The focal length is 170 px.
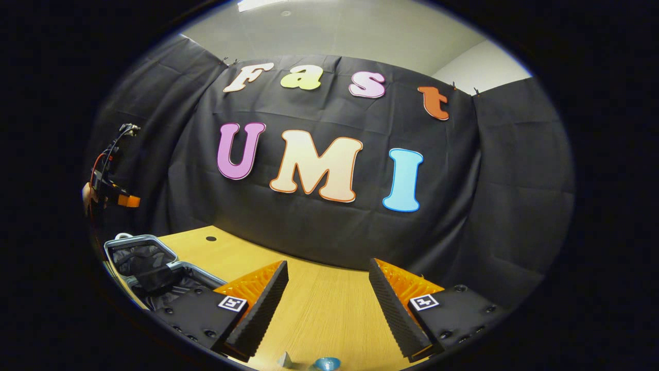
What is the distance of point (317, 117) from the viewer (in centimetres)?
68.6

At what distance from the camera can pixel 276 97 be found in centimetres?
69.3

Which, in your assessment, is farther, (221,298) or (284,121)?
(284,121)

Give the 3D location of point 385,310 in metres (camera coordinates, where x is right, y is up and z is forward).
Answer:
(0.040, -0.099, 0.084)

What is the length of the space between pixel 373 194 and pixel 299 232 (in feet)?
1.176

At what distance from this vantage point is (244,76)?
718 mm

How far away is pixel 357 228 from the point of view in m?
0.663

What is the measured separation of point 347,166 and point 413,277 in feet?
1.979

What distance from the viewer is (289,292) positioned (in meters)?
0.442

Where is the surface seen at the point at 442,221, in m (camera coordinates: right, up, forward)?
(0.555, -0.174, 0.667)

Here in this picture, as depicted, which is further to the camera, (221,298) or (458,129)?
(458,129)

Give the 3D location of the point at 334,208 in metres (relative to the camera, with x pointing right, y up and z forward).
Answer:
(0.020, -0.086, 0.667)

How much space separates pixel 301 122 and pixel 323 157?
0.211 meters

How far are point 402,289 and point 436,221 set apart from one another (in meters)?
0.740

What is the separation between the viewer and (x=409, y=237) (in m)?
0.655

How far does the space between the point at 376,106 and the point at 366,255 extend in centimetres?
79.9

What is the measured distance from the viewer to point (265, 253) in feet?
2.151

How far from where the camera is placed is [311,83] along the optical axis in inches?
27.58

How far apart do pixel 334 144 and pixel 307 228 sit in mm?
421

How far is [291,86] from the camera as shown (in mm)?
702
